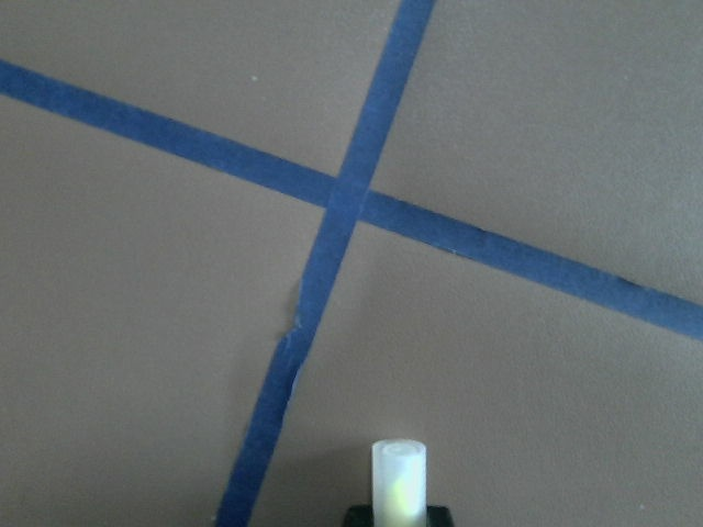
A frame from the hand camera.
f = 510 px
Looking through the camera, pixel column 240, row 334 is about 15.7cm away.
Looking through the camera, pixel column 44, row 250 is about 15.9cm away.
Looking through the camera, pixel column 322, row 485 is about 15.6cm away.
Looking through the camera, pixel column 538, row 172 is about 15.6cm away.
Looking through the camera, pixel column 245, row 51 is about 15.8cm away.
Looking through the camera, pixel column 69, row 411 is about 15.8cm away.
